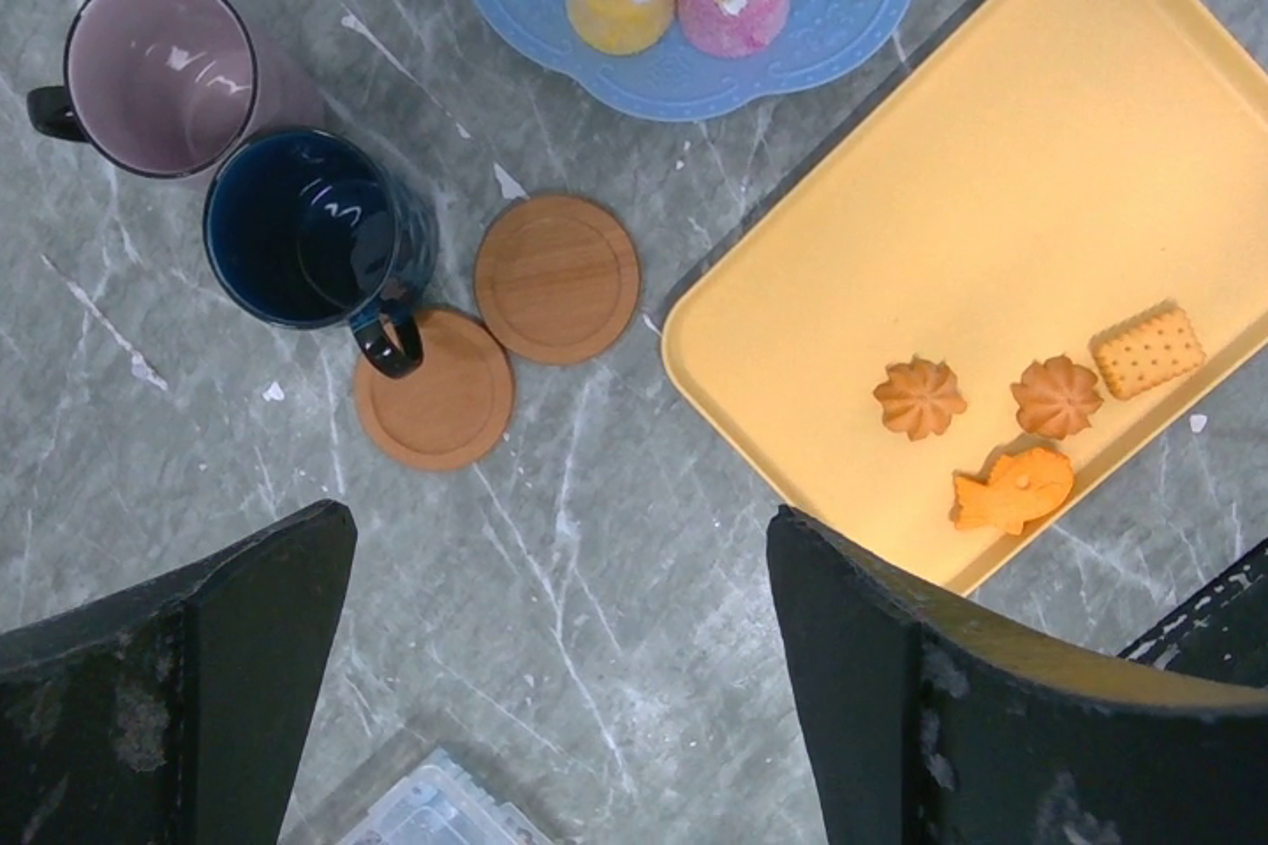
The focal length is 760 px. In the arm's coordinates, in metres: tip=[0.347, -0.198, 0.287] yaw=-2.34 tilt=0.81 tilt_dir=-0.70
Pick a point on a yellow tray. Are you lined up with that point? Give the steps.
Yellow tray: pixel (1083, 176)
Going straight down, the gripper lands at: (612, 421)
Offset right in the picture ≈ 0.240 m
Offset up in the picture ≈ 0.129 m
Picture right, in the arm's axes = (cos(yaw), sin(yaw)) = (cos(-2.34), sin(-2.34)) = (-0.696, -0.718)
Picture up, in the arm's axes = (-sin(yaw), cos(yaw)) = (0.718, -0.696)
Move = offset right × picture right + offset up × picture up = 0.240 × (-0.696, -0.718) + 0.129 × (0.718, -0.696) = (-0.074, -0.262) m
Target = tip + move = (0.347, -0.198) + (-0.074, -0.262) = (0.273, -0.460) m
Length of the move = √((-0.074)² + (-0.262)²) = 0.272 m
Lined up (within 0.02 m)? 0.272 ≥ 0.02, so no
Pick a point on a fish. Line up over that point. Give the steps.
Fish: pixel (1031, 479)
Going straight down, the gripper lands at: (612, 421)
Offset right in the picture ≈ 0.217 m
Offset up in the picture ≈ -0.026 m
Picture right, in the arm's axes = (cos(yaw), sin(yaw)) = (cos(-2.34), sin(-2.34)) = (-0.696, -0.718)
Picture up, in the arm's axes = (-sin(yaw), cos(yaw)) = (0.718, -0.696)
Move = offset right × picture right + offset up × picture up = 0.217 × (-0.696, -0.718) + (-0.026) × (0.718, -0.696) = (-0.170, -0.138) m
Target = tip + move = (0.347, -0.198) + (-0.170, -0.138) = (0.177, -0.336) m
Length of the move = √((-0.170)² + (-0.138)²) = 0.219 m
Already lined up (within 0.02 m)? 0.219 ≥ 0.02, so no
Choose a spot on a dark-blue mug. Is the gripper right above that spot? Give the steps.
Dark-blue mug: pixel (321, 233)
Going straight down, the gripper lands at: (612, 421)
Offset right in the picture ≈ -0.161 m
Offset up in the picture ≈ 0.102 m
Picture right, in the arm's axes = (cos(yaw), sin(yaw)) = (cos(-2.34), sin(-2.34)) = (-0.696, -0.718)
Picture up, in the arm's axes = (-sin(yaw), cos(yaw)) = (0.718, -0.696)
Move = offset right × picture right + offset up × picture up = -0.161 × (-0.696, -0.718) + 0.102 × (0.718, -0.696) = (0.185, 0.045) m
Target = tip + move = (0.347, -0.198) + (0.185, 0.045) = (0.532, -0.153) m
Length of the move = √(0.185² + 0.045²) = 0.190 m
Lined up (within 0.02 m)? 0.190 ≥ 0.02, so no
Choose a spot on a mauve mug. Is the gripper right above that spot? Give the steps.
Mauve mug: pixel (180, 80)
Going straight down, the gripper lands at: (612, 421)
Offset right in the picture ≈ -0.226 m
Offset up in the picture ≈ 0.177 m
Picture right, in the arm's axes = (cos(yaw), sin(yaw)) = (cos(-2.34), sin(-2.34)) = (-0.696, -0.718)
Picture up, in the arm's axes = (-sin(yaw), cos(yaw)) = (0.718, -0.696)
Move = offset right × picture right + offset up × picture up = -0.226 × (-0.696, -0.718) + 0.177 × (0.718, -0.696) = (0.284, 0.039) m
Target = tip + move = (0.347, -0.198) + (0.284, 0.039) = (0.631, -0.159) m
Length of the move = √(0.284² + 0.039²) = 0.287 m
Lined up (within 0.02 m)? 0.287 ≥ 0.02, so no
